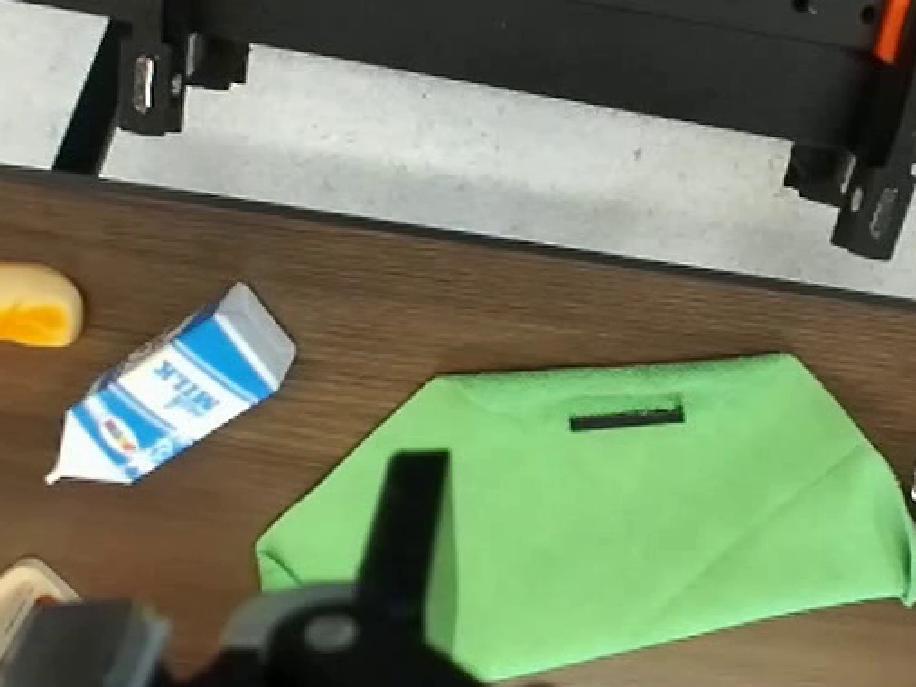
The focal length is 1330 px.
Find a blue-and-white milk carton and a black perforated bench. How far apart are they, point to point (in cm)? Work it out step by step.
Blue-and-white milk carton: pixel (177, 389), depth ≈ 52.2 cm
Black perforated bench: pixel (523, 38), depth ≈ 49.7 cm
Difference in the image plane ≈ 19.1 cm
Depth difference = 52.2 - 49.7 = 2.5 cm
Total distance = √(difference in the image plane² + depth difference²) = √(19.1² + 2.5²) = 19.3 cm
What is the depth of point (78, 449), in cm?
53.4
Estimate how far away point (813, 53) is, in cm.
50.1
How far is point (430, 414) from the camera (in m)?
0.565
